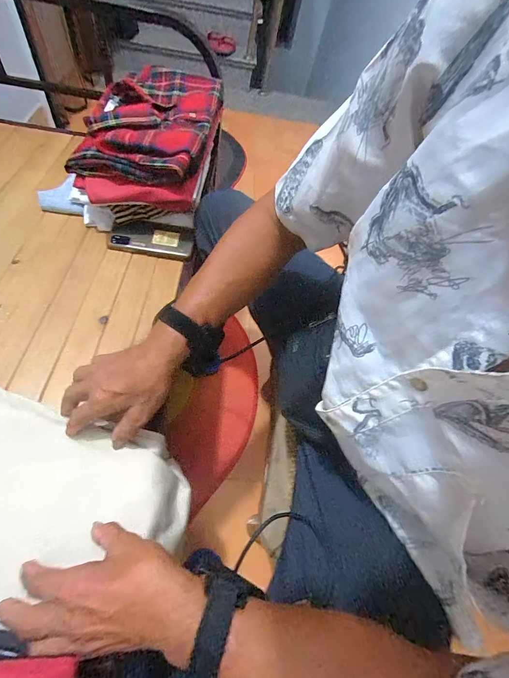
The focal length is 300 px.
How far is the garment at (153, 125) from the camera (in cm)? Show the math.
Endpoints: (84, 120), (219, 120)
Physical size ≈ 25.8 cm
Size in the image = 219 - 84 = 135 px
Distance from the camera = focal length · physical size / size in the image = 300 · 25.8 / 135 = 57.3 cm
